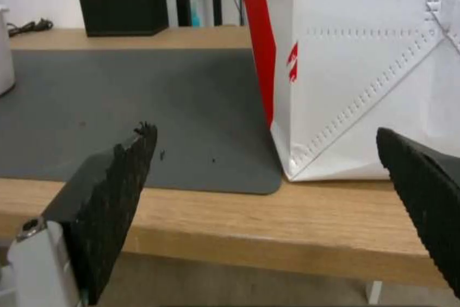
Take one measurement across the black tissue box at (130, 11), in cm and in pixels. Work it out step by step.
Physical span ≈ 22.6 cm
Edge pixels: (83, 14), (166, 9)
Span in pixels = sqrt((166 - 83)^2 + (14 - 9)^2) = 83 px
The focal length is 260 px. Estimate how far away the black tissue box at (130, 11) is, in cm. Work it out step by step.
Distance = focal length * physical span / span in pixels = 260 * 22.6 / 83 = 70.8 cm
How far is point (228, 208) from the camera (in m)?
0.24
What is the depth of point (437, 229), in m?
0.09
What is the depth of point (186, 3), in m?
0.95
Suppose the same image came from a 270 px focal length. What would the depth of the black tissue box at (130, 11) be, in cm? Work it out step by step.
Distance = focal length * physical span / span in pixels = 270 * 22.6 / 83 = 73.5 cm
